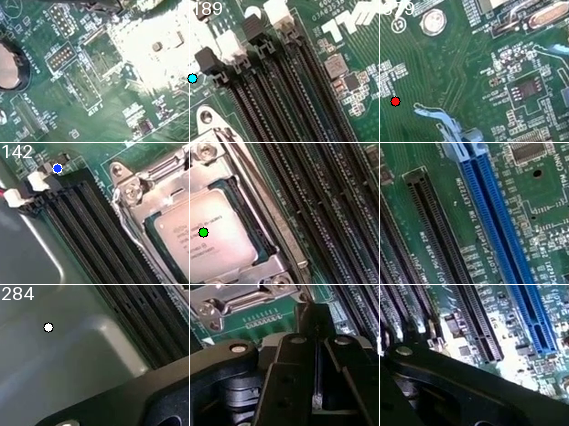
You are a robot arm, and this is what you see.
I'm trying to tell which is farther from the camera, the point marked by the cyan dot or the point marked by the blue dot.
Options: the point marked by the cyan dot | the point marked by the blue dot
the point marked by the blue dot
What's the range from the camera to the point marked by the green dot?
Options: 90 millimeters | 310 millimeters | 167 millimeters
167 millimeters
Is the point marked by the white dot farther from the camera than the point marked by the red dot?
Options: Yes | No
Yes
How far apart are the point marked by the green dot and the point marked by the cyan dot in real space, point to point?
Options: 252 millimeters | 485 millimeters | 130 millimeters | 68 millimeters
68 millimeters
